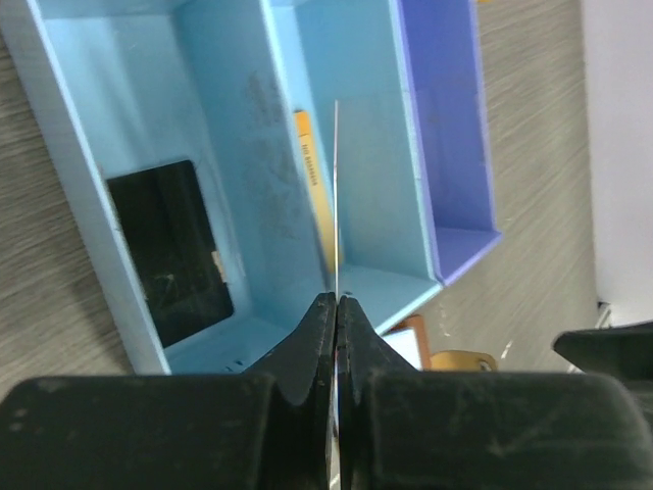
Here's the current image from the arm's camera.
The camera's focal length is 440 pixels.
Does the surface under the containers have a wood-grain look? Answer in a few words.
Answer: Yes, it does.
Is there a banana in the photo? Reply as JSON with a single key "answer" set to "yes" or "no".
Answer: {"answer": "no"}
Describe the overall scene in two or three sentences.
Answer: A dark gripper points at open-topped containers, light blue and purple, resting on a greyish-brown wood-look surface. A flat black rectangular object and a narrow yellow strip lie inside the light blue compartments. A few partly hidden items, including a brown-edged one and a gold-coloured one, sit near the gripper.
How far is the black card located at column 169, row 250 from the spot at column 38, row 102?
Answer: 8 cm
